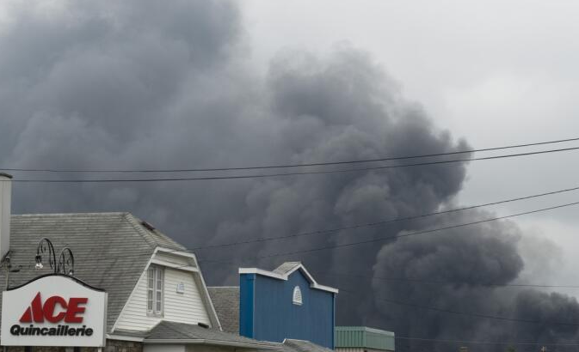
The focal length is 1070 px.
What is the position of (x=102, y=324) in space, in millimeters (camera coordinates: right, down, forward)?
(-4195, 3347, 24242)

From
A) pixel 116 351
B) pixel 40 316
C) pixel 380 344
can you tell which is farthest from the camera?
pixel 380 344

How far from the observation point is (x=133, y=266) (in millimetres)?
36348

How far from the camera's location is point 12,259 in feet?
124

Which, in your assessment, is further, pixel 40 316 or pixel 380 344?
pixel 380 344

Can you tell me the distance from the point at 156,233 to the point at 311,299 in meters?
11.4

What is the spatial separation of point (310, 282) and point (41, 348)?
665 inches

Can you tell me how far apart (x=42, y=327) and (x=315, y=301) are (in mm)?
26136

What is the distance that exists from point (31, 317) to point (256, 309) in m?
19.2

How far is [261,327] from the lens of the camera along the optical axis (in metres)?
43.4

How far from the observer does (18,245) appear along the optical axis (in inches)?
1520

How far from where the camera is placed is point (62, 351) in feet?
111

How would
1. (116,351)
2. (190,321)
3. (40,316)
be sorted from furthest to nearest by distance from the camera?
(190,321), (116,351), (40,316)

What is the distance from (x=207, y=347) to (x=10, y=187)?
8991 mm

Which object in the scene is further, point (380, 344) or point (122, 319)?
point (380, 344)

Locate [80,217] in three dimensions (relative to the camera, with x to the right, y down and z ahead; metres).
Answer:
(-7.74, 1.56, 40.22)

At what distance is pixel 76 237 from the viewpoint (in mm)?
38960

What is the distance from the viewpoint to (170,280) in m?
38.5

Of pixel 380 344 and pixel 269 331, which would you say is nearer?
pixel 269 331

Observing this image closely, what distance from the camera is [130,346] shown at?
113ft

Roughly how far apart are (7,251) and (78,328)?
14.8 m

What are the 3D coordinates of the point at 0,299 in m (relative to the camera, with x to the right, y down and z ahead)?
(-9.43, 4.05, 35.45)

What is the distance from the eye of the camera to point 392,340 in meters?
65.9
